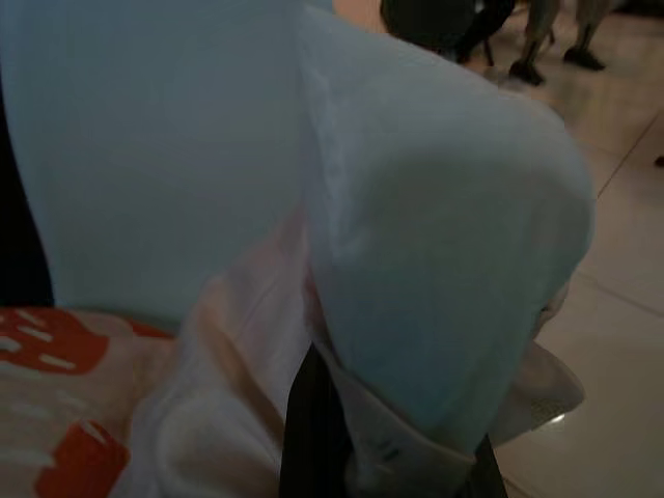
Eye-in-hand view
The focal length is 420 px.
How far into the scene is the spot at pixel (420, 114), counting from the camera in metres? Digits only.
0.073

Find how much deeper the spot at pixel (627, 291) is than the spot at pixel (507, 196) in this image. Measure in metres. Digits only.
0.980

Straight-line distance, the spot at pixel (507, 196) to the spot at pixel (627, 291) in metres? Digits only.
1.216

